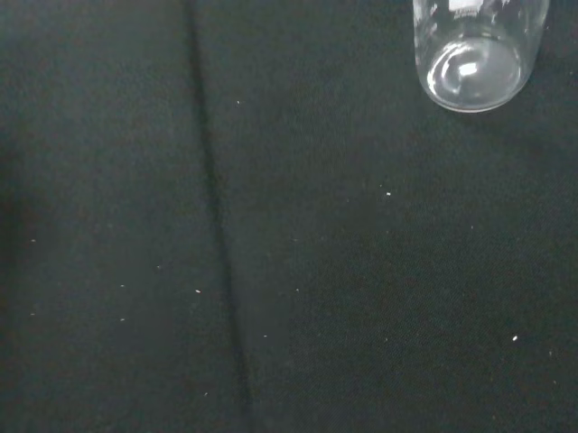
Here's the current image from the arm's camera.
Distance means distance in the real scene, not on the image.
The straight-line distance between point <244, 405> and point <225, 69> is 17.0 centimeters.
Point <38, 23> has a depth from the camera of 33.9 centimeters.
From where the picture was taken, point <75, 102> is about 30.6 centimeters away.
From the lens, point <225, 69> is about 29.2 centimeters away.
